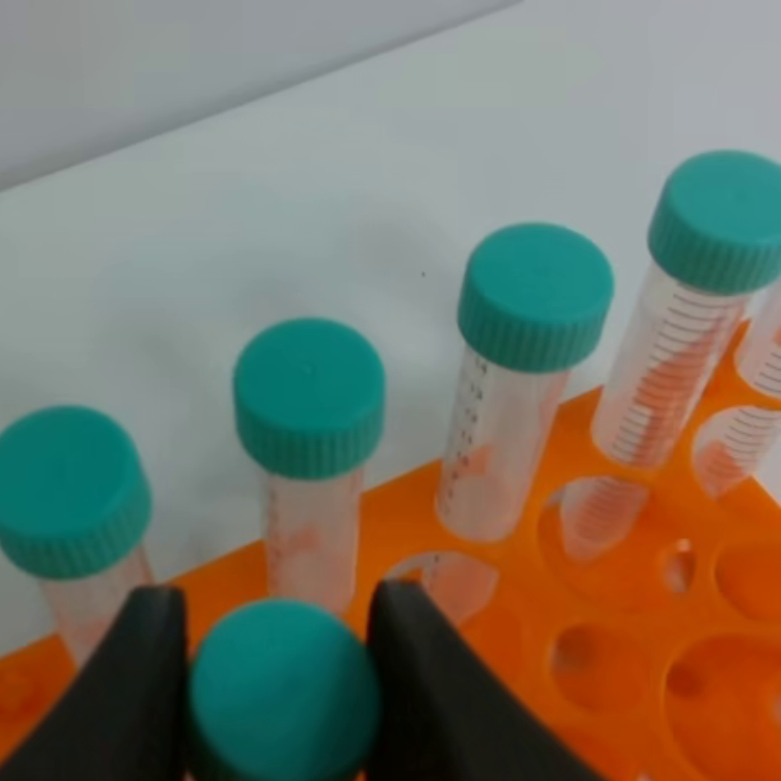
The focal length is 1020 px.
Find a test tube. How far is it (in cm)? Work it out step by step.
Pixel: (281, 701)
Edge pixels: (187, 703), (379, 703)
Size in the image = 379 - 187 = 192 px
True size ≈ 1.9 cm
Distance from the camera = focal length * true size / size in the image = 1020 * 1.9 / 192 = 10.1 cm
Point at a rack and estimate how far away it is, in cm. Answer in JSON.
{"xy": [645, 621], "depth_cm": 19.7}
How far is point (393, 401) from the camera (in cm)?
28.7
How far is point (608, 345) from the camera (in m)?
0.296
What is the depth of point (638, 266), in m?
0.312
